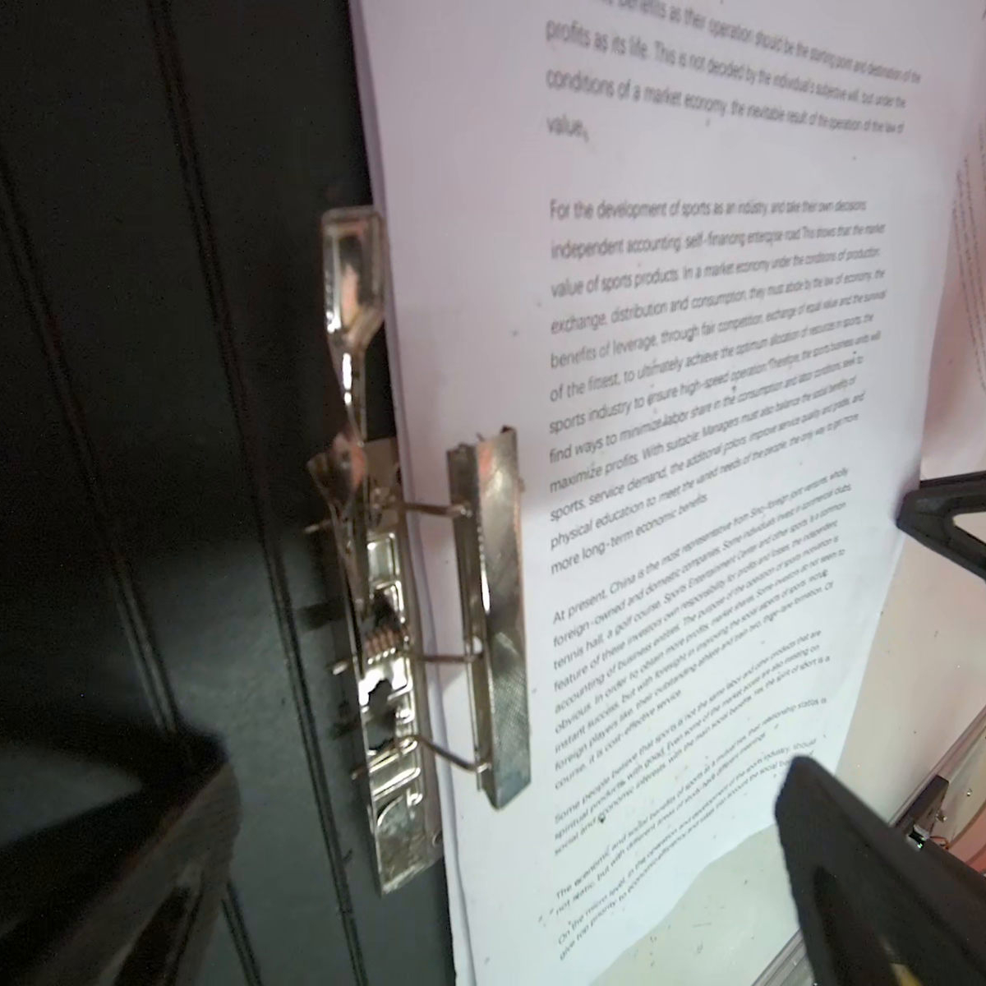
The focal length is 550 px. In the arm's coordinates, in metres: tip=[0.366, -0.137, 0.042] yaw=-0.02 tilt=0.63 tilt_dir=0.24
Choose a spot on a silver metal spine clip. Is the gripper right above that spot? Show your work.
Silver metal spine clip: pixel (389, 597)
Spot straight below the gripper: (468, 772)
Offset right in the image ≈ -0.006 m
Offset up in the image ≈ 0.028 m
Image right, in the arm's axes = (cos(yaw), sin(yaw)) = (cos(-0.02), sin(-0.02)) = (1.000, -0.020)
Image up, in the arm's axes = (-sin(yaw), cos(yaw)) = (0.020, 1.000)
Move = offset right · image right + offset up · image up = -0.006 · (1.000, -0.020) + 0.028 · (0.020, 1.000) = (-0.005, 0.028) m
Target = tip + move = (0.366, -0.137) + (-0.005, 0.028) = (0.361, -0.109) m
Distance to move = √((-0.005)² + 0.028²) = 0.028 m
Lined up (within 0.02 m)? 0.028 ≥ 0.02, so no
